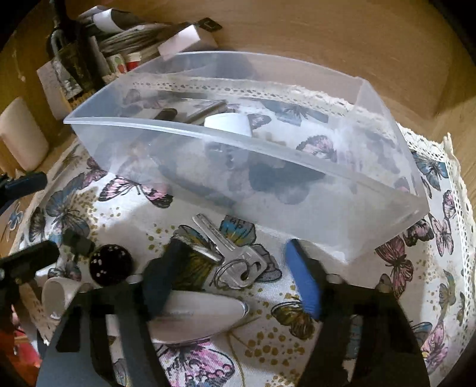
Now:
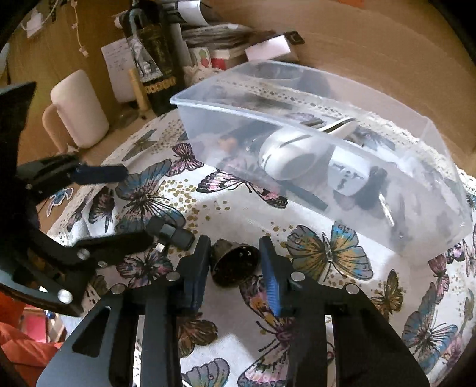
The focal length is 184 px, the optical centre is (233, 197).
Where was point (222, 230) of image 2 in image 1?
[115, 236]
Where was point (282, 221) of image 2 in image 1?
[165, 221]
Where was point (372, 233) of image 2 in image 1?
[274, 225]
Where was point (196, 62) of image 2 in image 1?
[114, 69]
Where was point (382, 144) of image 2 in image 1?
[310, 118]
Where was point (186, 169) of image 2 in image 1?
[93, 180]
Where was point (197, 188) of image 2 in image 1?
[98, 197]
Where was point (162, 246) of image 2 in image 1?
[73, 255]
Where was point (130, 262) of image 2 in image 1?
[56, 272]
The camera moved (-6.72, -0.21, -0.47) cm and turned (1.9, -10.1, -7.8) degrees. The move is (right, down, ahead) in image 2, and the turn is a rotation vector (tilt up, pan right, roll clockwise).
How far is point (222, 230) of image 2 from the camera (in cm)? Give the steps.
Match in image 1: (115, 236)
Lens distortion: too large to triangulate
Depth by eye ≈ 13.9 cm
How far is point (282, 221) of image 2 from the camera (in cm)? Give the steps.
Match in image 1: (165, 221)
Lens distortion: small
With the camera's turn undone = (165, 221) rotated by (-1.9, 10.1, 7.8) degrees = (197, 219)
Parallax in x = 197 - 282 = -85 px
Pixels from centre = 197 - 233 = -36 px
Depth = (focal length · move right - pixels from centre · move ahead) / parallax = (184 · (-6.72) - (-36) · (-0.47)) / (-85) = (-1236.48 - 16.92) / (-85) = -1253.4 / (-85) = 14.7 cm
